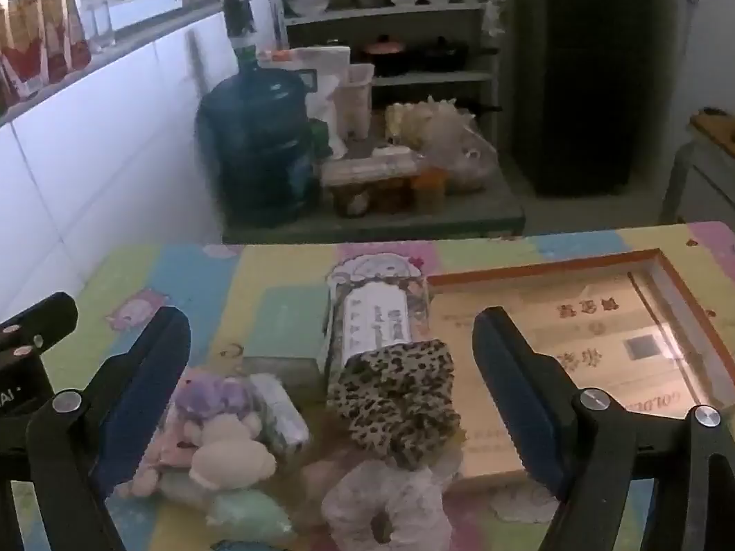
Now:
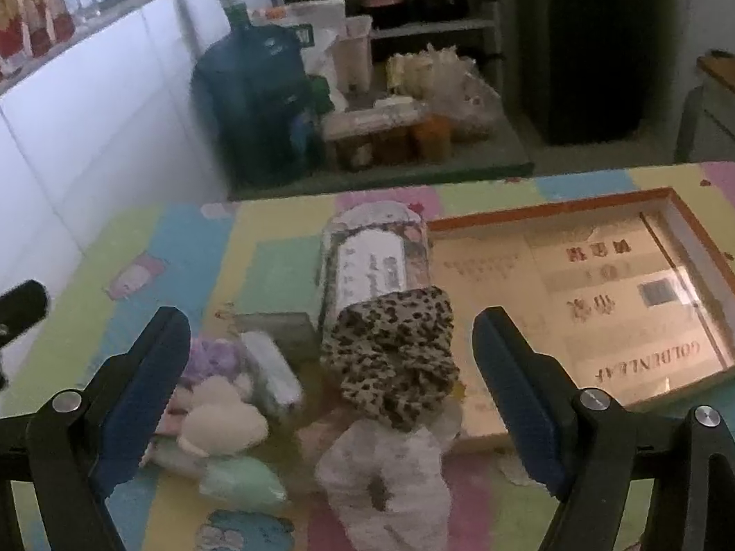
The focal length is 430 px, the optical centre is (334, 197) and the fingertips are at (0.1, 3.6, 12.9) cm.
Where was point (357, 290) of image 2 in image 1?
[363, 340]
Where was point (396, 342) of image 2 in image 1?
[401, 390]
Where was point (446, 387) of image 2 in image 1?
[448, 432]
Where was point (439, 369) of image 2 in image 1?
[442, 415]
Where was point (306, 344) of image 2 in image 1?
[312, 388]
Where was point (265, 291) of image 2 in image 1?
[271, 335]
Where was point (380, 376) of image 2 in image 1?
[387, 420]
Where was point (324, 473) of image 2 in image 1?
[329, 508]
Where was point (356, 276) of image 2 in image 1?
[362, 327]
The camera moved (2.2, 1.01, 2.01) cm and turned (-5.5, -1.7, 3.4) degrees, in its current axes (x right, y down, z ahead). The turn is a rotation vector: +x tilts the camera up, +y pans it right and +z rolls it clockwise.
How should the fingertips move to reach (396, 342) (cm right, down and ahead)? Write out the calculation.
In image 1: (401, 390)
Lens distortion: too large to triangulate
Depth by eye ≈ 26.2 cm
Right of the camera ≈ 4.0 cm
Down from the camera ≈ 9.3 cm
From the fingertips = (right, down, depth) − fingertips = (4.0, 9.3, 26.2) − (0.1, 3.6, 12.9) = (3.9, 5.7, 13.3) cm
Would closing now pinch that exact spot? no
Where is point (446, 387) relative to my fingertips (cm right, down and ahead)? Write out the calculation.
In image 1: (448, 432)
Lens distortion: too large to triangulate
Depth by eye ≈ 21.9 cm
Right of the camera ≈ 6.3 cm
Down from the camera ≈ 10.7 cm
From the fingertips = (right, down, depth) − fingertips = (6.3, 10.7, 21.9) − (0.1, 3.6, 12.9) = (6.2, 7.1, 9.0) cm
Would closing now pinch that exact spot? no
